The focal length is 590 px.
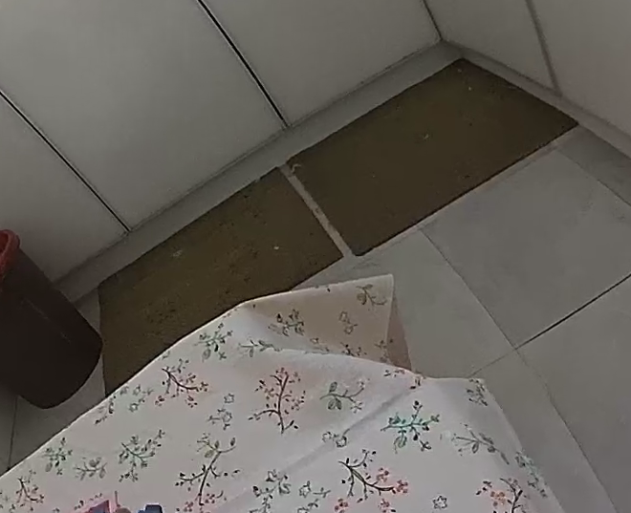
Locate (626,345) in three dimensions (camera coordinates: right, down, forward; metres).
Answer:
(0.394, 0.082, 0.654)

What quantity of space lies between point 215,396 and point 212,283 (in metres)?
0.604

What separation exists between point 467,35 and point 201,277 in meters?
0.725

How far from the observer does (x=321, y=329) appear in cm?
59.0

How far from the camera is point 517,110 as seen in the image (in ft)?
3.486

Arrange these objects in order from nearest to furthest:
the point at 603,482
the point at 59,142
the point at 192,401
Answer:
1. the point at 192,401
2. the point at 603,482
3. the point at 59,142

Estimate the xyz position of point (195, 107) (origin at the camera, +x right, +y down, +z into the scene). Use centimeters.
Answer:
(-21.9, -29.7, 112.3)

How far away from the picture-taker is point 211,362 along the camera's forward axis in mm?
523

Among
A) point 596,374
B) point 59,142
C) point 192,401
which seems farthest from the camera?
point 59,142

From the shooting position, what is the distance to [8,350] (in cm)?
93.8

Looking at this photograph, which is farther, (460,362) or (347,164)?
(347,164)

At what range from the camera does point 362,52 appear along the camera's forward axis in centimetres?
117.7

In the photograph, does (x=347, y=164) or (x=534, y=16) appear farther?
(x=347, y=164)

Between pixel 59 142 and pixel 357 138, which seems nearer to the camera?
pixel 59 142

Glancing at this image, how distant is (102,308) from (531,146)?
928 millimetres

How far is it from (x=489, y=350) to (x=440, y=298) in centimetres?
12.2

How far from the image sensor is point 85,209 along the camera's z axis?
3.777 ft

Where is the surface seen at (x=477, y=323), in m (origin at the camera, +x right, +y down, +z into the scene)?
(0.222, 0.079, 0.777)

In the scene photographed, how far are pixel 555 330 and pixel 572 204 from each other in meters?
0.235

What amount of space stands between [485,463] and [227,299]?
0.738 metres

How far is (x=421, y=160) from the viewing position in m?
1.083

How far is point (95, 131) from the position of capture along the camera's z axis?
1.072m

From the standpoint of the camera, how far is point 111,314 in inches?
46.10
